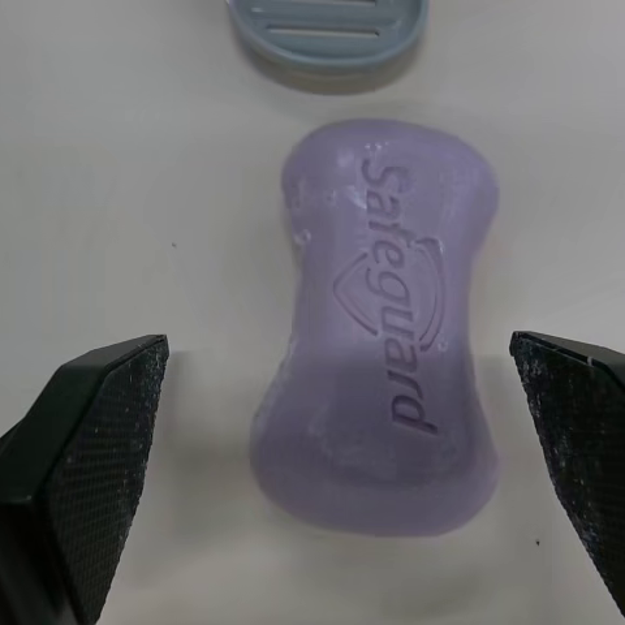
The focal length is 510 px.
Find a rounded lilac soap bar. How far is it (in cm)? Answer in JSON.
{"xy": [371, 439], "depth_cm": 9.1}
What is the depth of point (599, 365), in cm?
7.4
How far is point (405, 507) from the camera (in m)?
0.091
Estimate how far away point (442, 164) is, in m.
0.110
